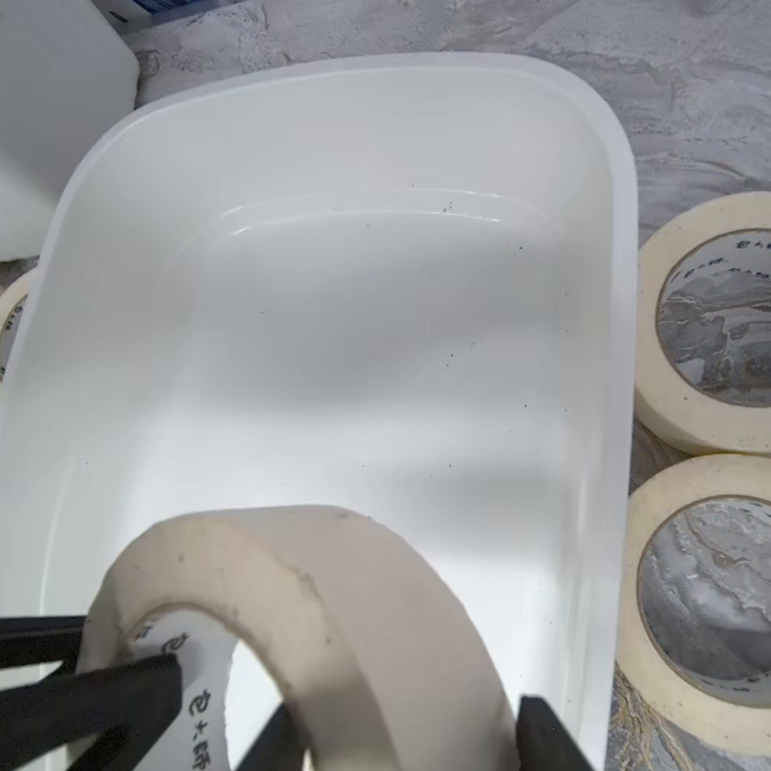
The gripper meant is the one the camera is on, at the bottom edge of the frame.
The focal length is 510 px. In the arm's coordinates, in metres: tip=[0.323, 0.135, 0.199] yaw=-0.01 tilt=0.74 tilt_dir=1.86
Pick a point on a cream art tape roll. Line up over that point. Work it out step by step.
Cream art tape roll: at (343, 593)
Going straight down, the gripper lands at: (420, 729)
Error right in the picture ≈ -0.006 m
Error up in the picture ≈ 0.023 m
Picture right, in the arm's axes = (cos(yaw), sin(yaw)) = (cos(-0.01), sin(-0.01)) = (1.000, -0.010)
Picture up, in the arm's axes = (-sin(yaw), cos(yaw)) = (0.010, 1.000)
Move = error right × picture right + error up × picture up = -0.006 × (1.000, -0.010) + 0.023 × (0.010, 1.000) = (-0.006, 0.023) m
New position = tip + move = (0.323, 0.135) + (-0.006, 0.023) = (0.317, 0.158) m
Distance to move = √((-0.006)² + 0.023²) = 0.024 m
Lined up already (within 0.02 m)? 0.024 ≥ 0.02, so no
